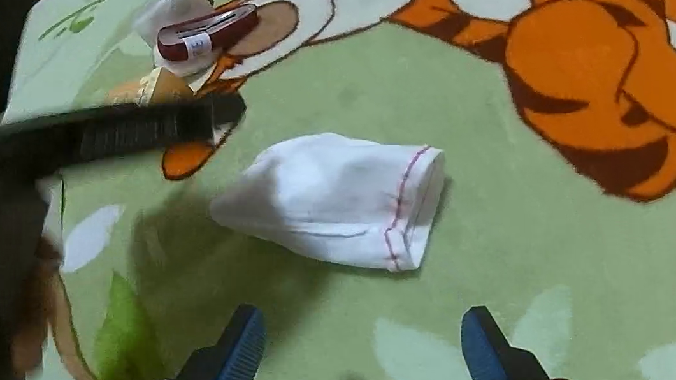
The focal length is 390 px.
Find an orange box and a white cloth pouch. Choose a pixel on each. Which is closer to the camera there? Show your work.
Orange box: pixel (146, 88), depth ≈ 27.9 cm
White cloth pouch: pixel (343, 200), depth ≈ 20.8 cm
Compare the depths: 20.8 < 27.9
Closer to the camera: white cloth pouch
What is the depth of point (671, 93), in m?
0.225
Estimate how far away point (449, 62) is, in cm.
27.4
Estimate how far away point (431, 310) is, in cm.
20.6
